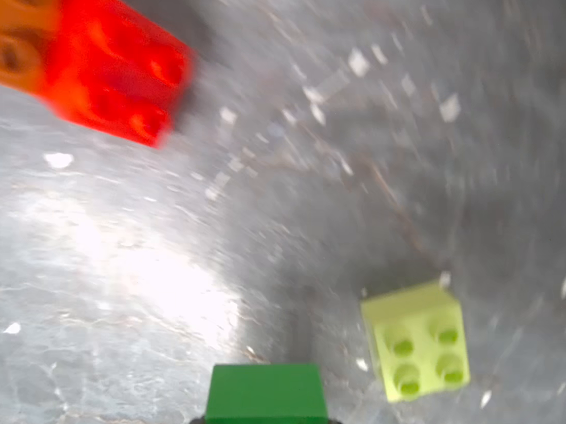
Out of the long green brick located at (267,410) and the small yellow-green studded plastic brick located at (415,325), which is closer in?
a: the long green brick
b: the small yellow-green studded plastic brick
a: the long green brick

Estimate the small yellow-green studded plastic brick located at (415,325)'s real width, not how big it looks in the image.
a: 0.6 inches
b: 0.9 inches
c: 1.3 inches
c: 1.3 inches

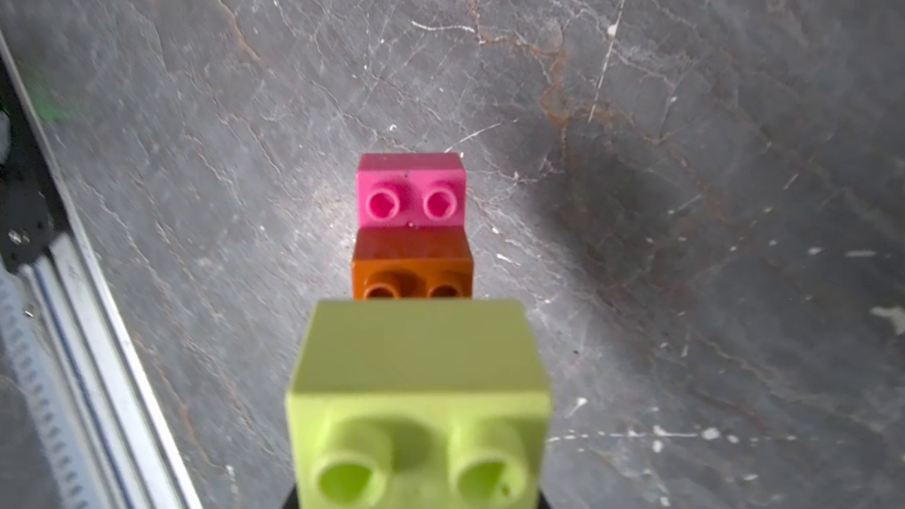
Out of the yellow-green brick located at (418,394) and the pink brick located at (410,186), which is closer in?
a: the yellow-green brick
b: the pink brick
a: the yellow-green brick

Estimate the pink brick located at (410,186)'s real width, not how big it looks in the image.
a: 0.4 inches
b: 0.8 inches
c: 0.2 inches
b: 0.8 inches

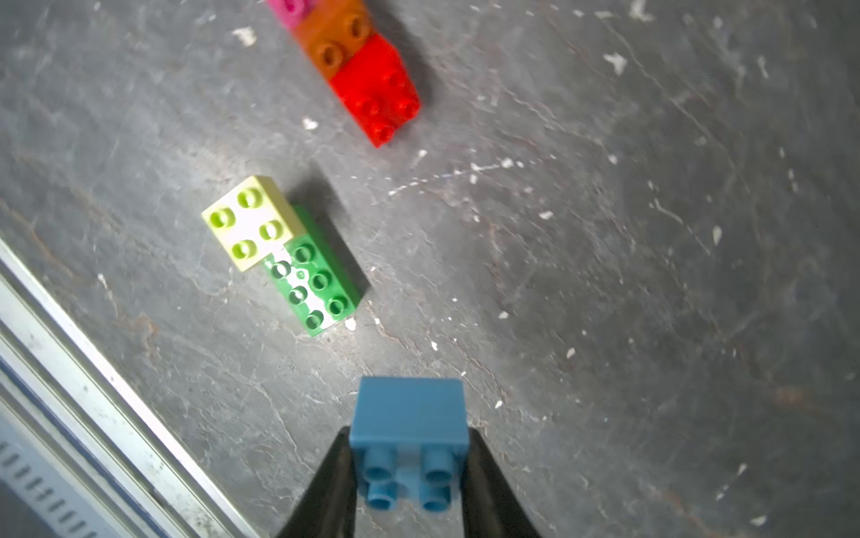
Out of the small yellow-green studded plastic brick located at (252,219) and the blue brick located at (410,427), which is closer in?
a: the small yellow-green studded plastic brick
b: the blue brick
b: the blue brick

Estimate the blue brick located at (410,427)'s real width, not how big it looks in the image.
a: 1.2 inches
b: 2.2 inches
a: 1.2 inches

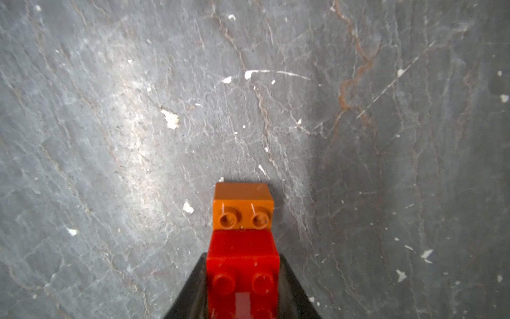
Estimate the square orange studded brick located at (243,203)'s real width, not how big it looks in the image.
a: 0.4 inches
b: 0.7 inches
c: 0.2 inches
d: 1.2 inches
d: 1.2 inches

